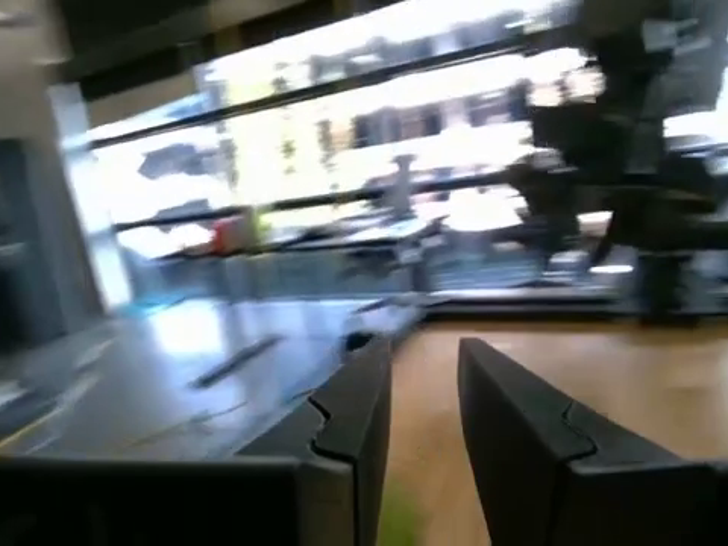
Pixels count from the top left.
The camera sees the spot at pixel (683, 510) at a depth of 0.036 m.
Along the camera's viewing axis, the spot at pixel (328, 56) is 3.452 m out.
Of the spot at pixel (346, 451) and the spot at pixel (428, 41), the one farther from the camera is the spot at pixel (428, 41).
The spot at pixel (282, 392) sits 2.657 m from the camera.
The depth of the spot at pixel (684, 407) is 0.465 m.
From where the picture was taken, the spot at pixel (463, 334) is about 0.751 m away.
